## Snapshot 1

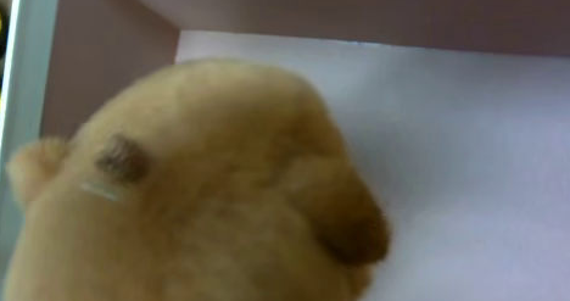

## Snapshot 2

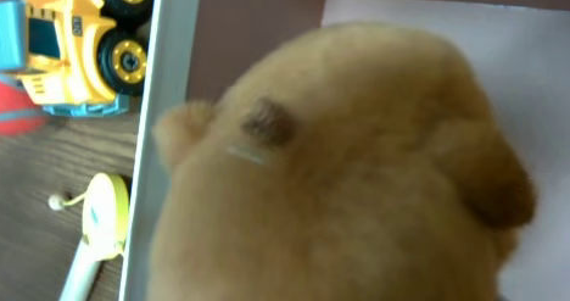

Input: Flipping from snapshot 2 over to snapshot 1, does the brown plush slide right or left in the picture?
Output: Left
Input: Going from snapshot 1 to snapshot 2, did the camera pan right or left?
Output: Left
